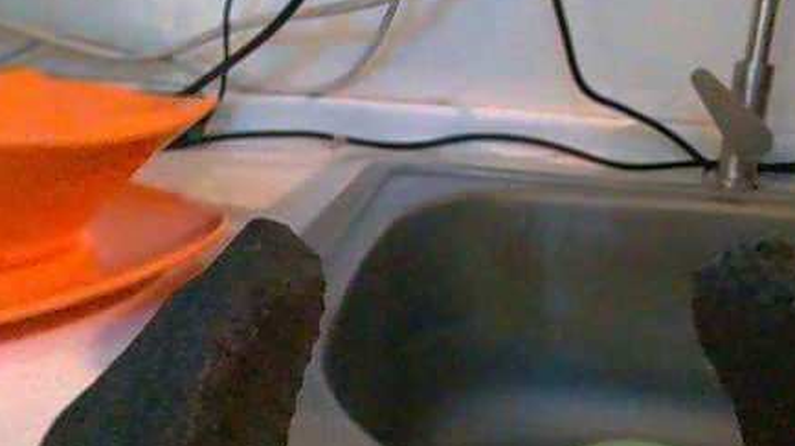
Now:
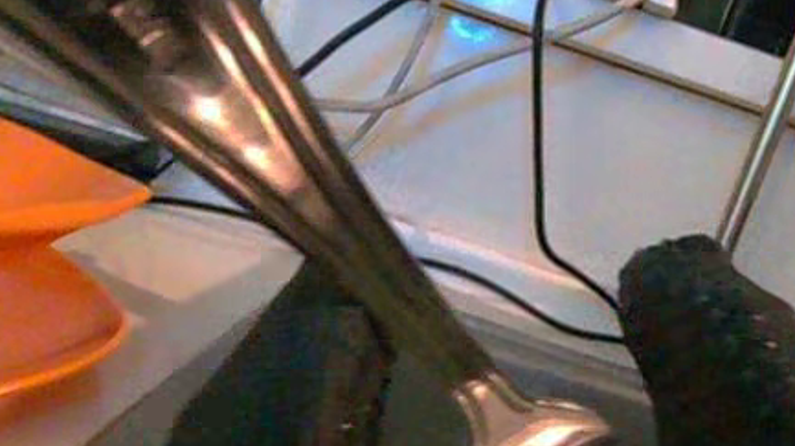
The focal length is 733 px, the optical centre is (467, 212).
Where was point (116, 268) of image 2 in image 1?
[199, 196]
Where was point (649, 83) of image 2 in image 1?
out of view
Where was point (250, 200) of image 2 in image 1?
moved
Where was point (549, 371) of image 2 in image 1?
[615, 202]
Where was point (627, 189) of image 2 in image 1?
[652, 16]
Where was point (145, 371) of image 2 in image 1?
hidden
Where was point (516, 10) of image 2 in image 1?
out of view
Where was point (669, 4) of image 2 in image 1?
out of view
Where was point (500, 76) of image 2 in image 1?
out of view
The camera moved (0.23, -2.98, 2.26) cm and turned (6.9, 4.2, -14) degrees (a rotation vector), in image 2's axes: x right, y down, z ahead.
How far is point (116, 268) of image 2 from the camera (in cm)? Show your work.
Match in image 1: (199, 196)
Lens distortion: small
Without the rotation = (199, 196) rotated by (-6.9, -4.2, 14) degrees = (138, 211)
Shift in y = 211 − 268 = -57 px
Pixels from centre = 211 − 212 = -1 px
Depth = (focal length × move down − pixels from centre × move ahead) / shift = (733 × (-2.98) − (-1) × 2.26) / (-57) = (-2184.34 − (-2.26)) / (-57) = -2182.08 / (-57) = 38.3 cm
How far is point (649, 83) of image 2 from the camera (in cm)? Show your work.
Match in image 1: out of view, so can't triangulate
Depth ≈ 52.5 cm
